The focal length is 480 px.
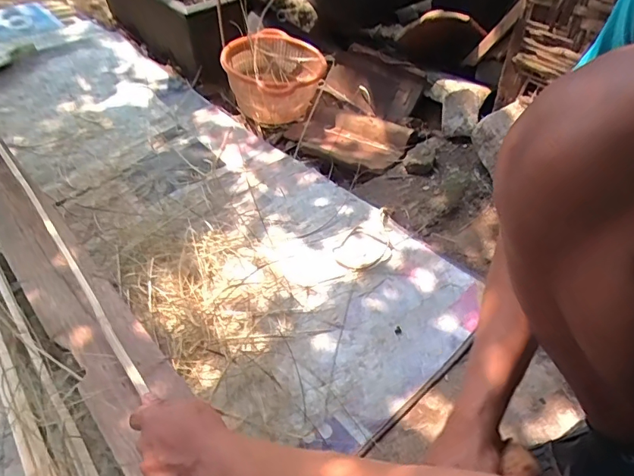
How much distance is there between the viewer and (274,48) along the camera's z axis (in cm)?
125.6

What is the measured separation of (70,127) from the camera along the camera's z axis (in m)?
1.204

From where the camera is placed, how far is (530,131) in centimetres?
26.7

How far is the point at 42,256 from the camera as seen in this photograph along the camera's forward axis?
774 millimetres

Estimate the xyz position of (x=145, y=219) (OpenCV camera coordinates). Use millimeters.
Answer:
(-348, -38, 967)

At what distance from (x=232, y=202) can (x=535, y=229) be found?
771 millimetres

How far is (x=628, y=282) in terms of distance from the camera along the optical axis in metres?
0.268

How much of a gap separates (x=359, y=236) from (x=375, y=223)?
0.044 meters

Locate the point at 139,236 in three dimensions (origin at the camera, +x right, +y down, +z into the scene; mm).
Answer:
(-348, -4, 932)

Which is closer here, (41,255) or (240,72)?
(41,255)

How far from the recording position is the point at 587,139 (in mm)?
240

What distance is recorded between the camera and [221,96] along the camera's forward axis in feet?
4.199

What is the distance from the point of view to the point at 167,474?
1.493 feet

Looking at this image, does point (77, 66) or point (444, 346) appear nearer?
point (444, 346)

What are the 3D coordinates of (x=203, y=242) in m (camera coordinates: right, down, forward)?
(-0.209, 0.009, 0.874)

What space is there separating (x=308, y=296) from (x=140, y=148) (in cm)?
63.5

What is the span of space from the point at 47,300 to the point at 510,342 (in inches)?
25.30

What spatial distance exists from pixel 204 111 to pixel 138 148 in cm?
20.1

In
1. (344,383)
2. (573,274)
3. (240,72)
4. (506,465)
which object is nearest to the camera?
(573,274)

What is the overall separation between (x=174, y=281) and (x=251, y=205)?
0.247m

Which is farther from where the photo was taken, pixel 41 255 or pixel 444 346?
pixel 41 255

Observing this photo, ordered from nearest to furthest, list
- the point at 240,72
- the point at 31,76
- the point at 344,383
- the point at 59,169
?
1. the point at 344,383
2. the point at 59,169
3. the point at 240,72
4. the point at 31,76

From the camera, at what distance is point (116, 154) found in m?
1.125
